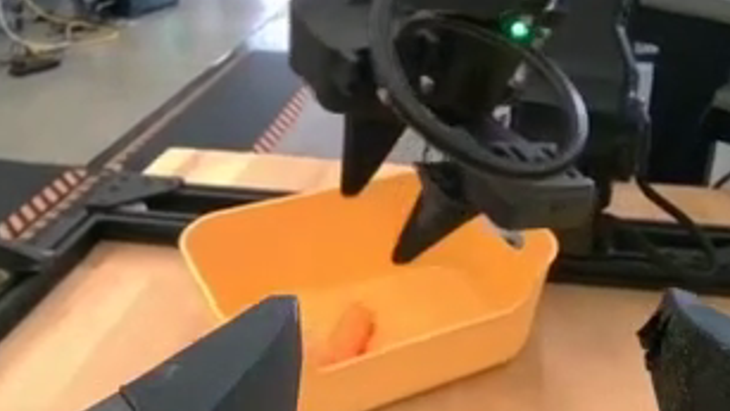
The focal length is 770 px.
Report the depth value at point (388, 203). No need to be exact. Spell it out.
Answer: fifty-three centimetres
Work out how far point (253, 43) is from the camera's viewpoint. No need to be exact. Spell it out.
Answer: four hundred nine centimetres
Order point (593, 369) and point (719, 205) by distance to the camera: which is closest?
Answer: point (593, 369)
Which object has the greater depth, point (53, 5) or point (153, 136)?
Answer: point (53, 5)
